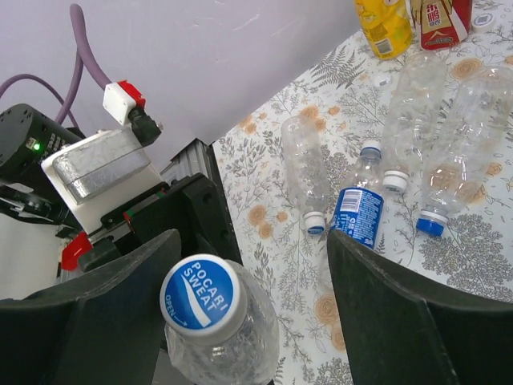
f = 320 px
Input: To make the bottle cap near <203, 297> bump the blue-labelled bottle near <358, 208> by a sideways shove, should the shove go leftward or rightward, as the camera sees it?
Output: Rightward.
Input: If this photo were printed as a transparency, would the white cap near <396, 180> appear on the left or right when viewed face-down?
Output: Left.
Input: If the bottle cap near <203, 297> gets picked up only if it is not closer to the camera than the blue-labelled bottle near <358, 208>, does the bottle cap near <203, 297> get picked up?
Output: No.
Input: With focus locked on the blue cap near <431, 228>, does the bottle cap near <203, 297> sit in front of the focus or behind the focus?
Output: In front of the focus.
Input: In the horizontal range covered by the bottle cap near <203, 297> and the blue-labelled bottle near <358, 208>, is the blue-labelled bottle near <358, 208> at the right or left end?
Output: Right.
